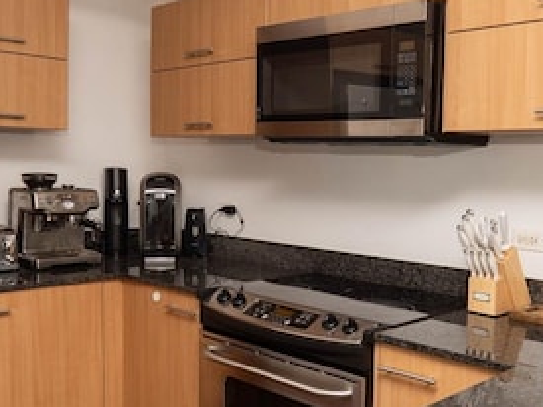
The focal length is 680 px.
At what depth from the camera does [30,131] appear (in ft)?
10.5

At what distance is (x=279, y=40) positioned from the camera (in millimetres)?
2497

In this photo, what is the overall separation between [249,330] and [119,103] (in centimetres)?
173

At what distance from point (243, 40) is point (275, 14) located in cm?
19

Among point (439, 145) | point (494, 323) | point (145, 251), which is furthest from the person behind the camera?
point (145, 251)

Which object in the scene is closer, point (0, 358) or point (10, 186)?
point (0, 358)

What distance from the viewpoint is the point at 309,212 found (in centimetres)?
300

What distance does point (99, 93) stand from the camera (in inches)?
137

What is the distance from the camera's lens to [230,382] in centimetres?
241

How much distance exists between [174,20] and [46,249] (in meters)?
1.13

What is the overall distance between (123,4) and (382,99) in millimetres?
1888

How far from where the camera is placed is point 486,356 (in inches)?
66.2

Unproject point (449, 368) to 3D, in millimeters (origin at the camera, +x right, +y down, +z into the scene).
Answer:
(464, 429, 1757)

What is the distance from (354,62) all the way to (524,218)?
781 millimetres

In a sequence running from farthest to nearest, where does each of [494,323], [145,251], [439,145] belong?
[145,251] → [439,145] → [494,323]

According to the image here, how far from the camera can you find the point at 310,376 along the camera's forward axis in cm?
210

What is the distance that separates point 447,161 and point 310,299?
72 centimetres

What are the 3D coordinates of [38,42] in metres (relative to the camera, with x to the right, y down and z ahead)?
(-0.96, -0.67, 2.87)

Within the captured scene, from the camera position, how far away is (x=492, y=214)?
2.35 m

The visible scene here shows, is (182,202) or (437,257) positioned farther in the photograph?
(182,202)

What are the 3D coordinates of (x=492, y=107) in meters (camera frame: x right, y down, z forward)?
(0.65, -0.28, 1.96)

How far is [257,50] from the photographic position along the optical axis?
2.60 meters

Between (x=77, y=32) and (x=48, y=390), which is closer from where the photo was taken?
(x=48, y=390)
